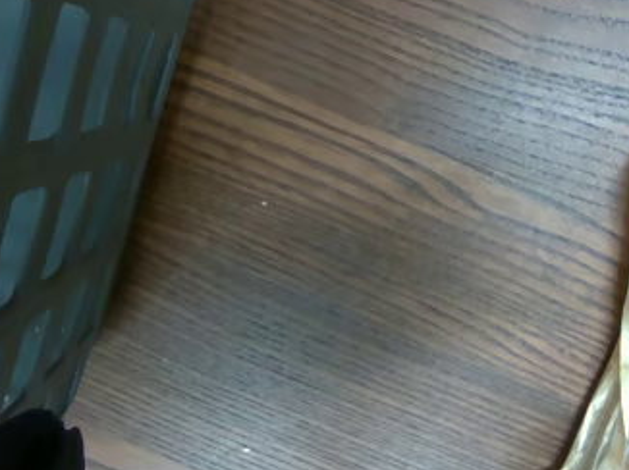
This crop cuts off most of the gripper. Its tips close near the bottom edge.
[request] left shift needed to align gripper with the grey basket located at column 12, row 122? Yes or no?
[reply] Yes.
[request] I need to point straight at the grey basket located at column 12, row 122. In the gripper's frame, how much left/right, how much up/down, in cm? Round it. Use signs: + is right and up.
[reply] -7, 4
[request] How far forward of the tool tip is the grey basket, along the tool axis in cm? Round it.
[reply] 5
